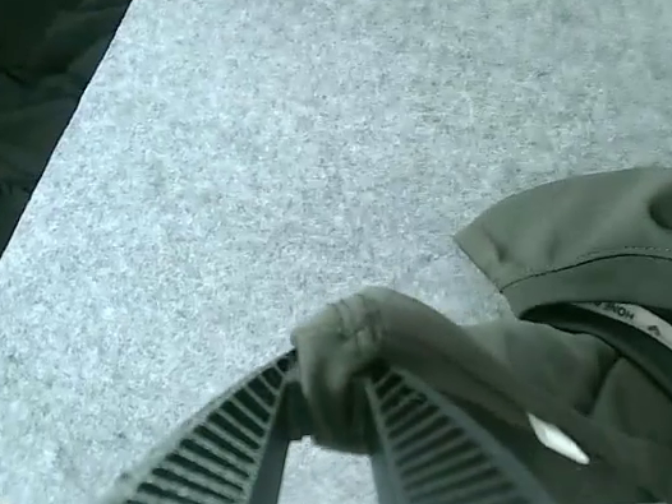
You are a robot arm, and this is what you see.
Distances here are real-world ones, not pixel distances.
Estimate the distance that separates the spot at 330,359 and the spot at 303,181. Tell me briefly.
~24 centimetres
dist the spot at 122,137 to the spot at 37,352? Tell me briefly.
approx 16 centimetres
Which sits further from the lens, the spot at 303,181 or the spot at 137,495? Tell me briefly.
My answer is the spot at 303,181.
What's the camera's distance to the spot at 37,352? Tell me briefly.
Maybe 39 centimetres.
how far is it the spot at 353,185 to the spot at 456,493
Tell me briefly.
Straight line: 27 centimetres.
